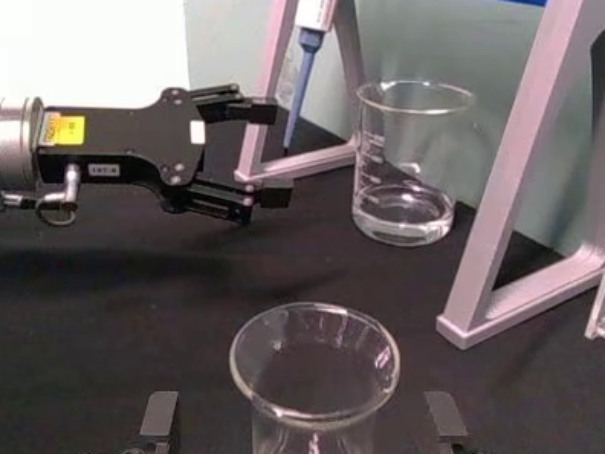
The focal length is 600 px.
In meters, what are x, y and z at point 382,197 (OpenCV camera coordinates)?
(0.065, -0.024, 0.492)

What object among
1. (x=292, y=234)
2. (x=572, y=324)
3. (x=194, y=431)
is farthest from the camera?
(x=292, y=234)

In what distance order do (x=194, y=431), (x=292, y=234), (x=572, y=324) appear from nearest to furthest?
(x=194, y=431)
(x=572, y=324)
(x=292, y=234)

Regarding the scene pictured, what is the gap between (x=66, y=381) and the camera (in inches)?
13.70

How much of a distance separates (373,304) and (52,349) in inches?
8.47

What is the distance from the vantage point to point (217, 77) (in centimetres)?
96.3

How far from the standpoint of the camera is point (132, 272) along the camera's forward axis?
1.475ft

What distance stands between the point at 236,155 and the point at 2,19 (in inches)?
19.46

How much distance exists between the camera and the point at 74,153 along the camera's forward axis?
0.334 m

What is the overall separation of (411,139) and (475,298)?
139 mm

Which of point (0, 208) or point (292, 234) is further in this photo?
point (292, 234)

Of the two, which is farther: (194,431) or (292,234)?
(292,234)

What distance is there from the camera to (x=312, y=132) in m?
0.725

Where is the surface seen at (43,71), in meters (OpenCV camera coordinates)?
(-0.416, -0.251, 0.941)

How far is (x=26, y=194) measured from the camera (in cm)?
36.1

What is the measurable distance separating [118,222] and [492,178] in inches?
12.44

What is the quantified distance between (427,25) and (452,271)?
0.240 m

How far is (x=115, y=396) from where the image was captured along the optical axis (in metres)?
0.340

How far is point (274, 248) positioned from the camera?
0.488m

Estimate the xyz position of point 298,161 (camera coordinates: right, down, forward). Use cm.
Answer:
(-0.4, -6.8, 62.1)

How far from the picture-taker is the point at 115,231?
0.502 m

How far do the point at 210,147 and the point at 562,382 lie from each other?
45.9 centimetres

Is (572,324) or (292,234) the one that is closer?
(572,324)
